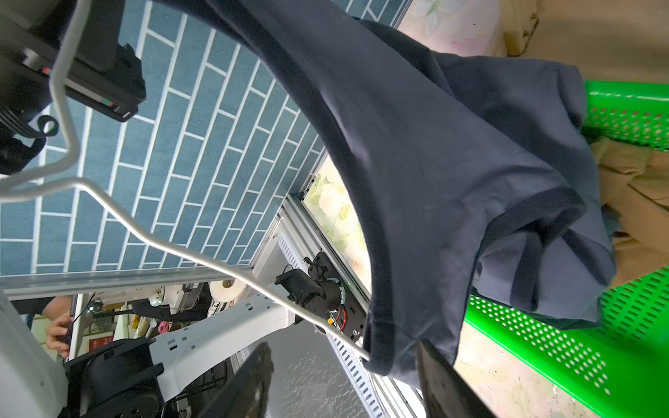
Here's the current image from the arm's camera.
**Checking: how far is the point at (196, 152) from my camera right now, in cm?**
47.7 centimetres.

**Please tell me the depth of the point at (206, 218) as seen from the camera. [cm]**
58.5 centimetres.

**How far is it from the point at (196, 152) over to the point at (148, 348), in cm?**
34.1 centimetres.

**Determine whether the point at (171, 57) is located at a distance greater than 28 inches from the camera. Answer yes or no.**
No.

